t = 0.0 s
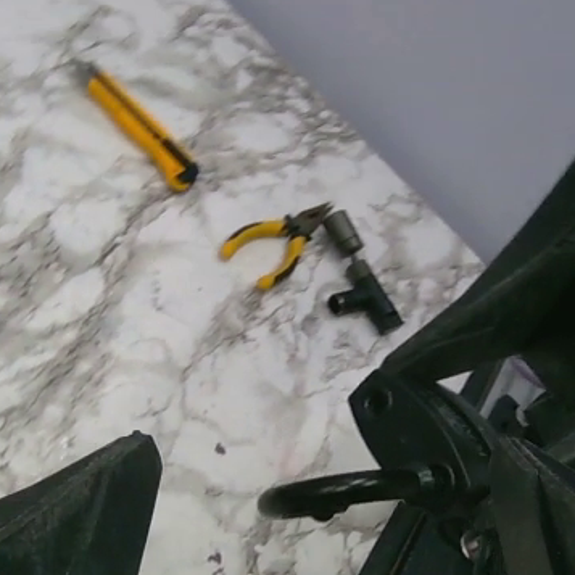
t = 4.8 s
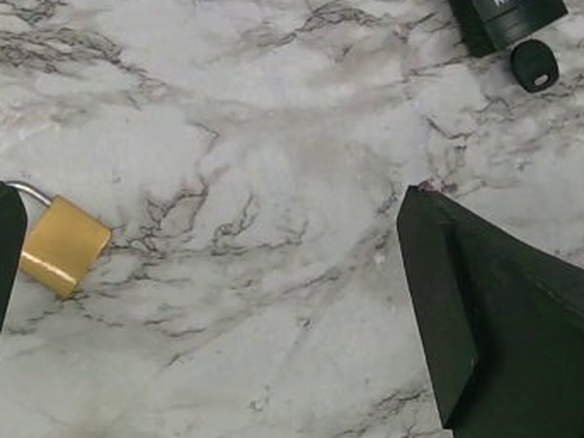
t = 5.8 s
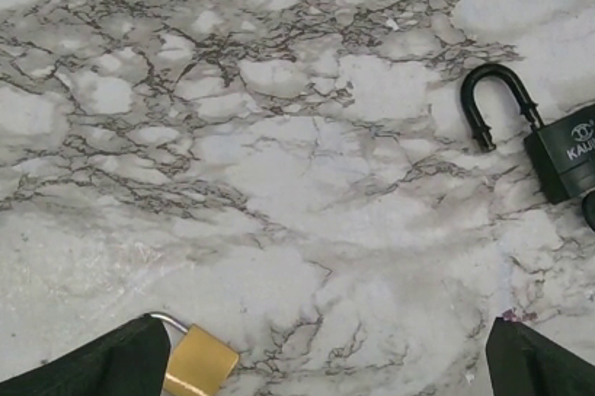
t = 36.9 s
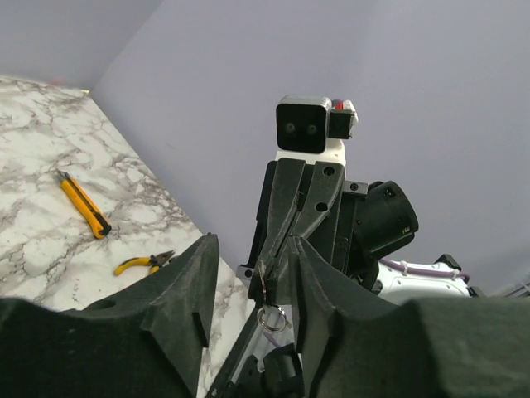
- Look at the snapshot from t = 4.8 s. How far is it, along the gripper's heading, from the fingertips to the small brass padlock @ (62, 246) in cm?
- Approximately 6.8 cm.
